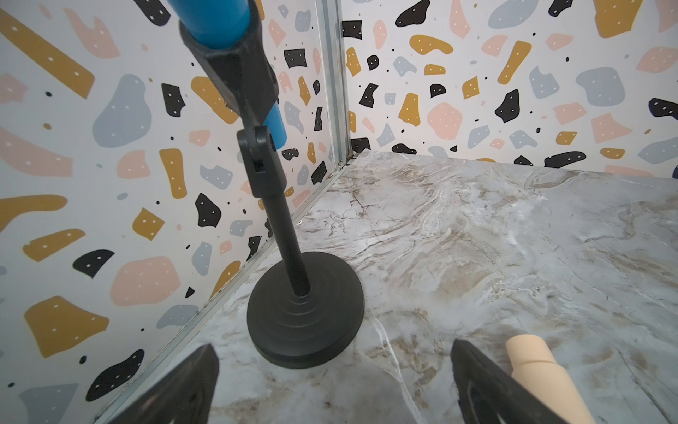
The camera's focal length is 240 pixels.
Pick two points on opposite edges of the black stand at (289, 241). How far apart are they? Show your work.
Physical size ≈ 20.5 cm
Edges: (242, 36), (318, 364)
Apparent size = sqrt((318 - 242)^2 + (364 - 36)^2) = 337 px
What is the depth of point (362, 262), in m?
0.269
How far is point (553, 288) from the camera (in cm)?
21.9
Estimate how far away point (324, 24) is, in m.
0.399
